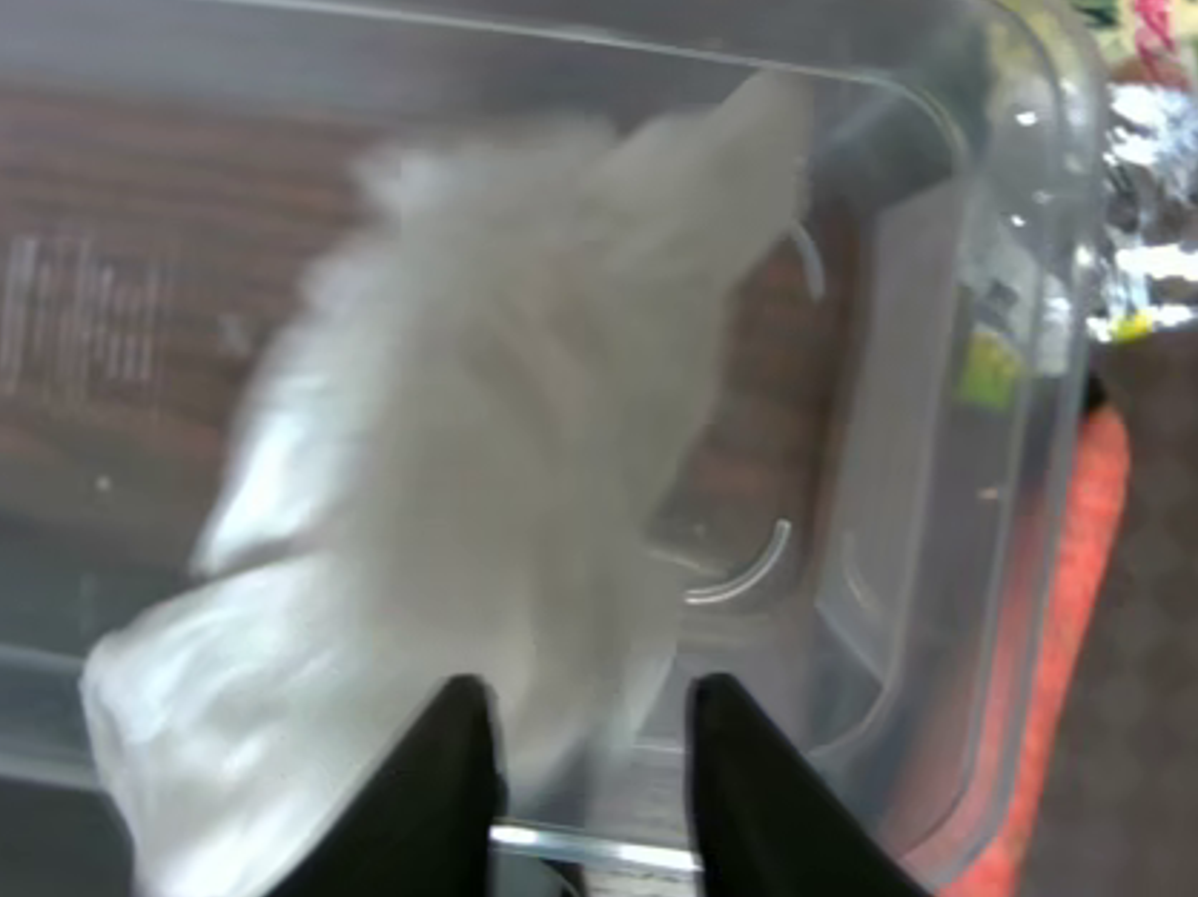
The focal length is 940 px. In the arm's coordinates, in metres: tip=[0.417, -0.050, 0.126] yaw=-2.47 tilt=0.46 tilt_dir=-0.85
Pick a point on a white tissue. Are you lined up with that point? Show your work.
White tissue: at (485, 388)
Where the gripper would land: (599, 540)
Offset right in the picture ≈ -0.026 m
Offset up in the picture ≈ 0.035 m
Picture right, in the arm's axes = (cos(yaw), sin(yaw)) = (cos(-2.47), sin(-2.47)) = (-0.783, -0.622)
Picture up, in the arm's axes = (-sin(yaw), cos(yaw)) = (0.622, -0.783)
Move = offset right × picture right + offset up × picture up = -0.026 × (-0.783, -0.622) + 0.035 × (0.622, -0.783) = (0.042, -0.011) m
Goal = tip + move = (0.417, -0.050) + (0.042, -0.011) = (0.459, -0.061) m
Distance to move = √(0.042² + (-0.011)²) = 0.043 m
Lined up (within 0.02 m)? 0.043 ≥ 0.02, so no
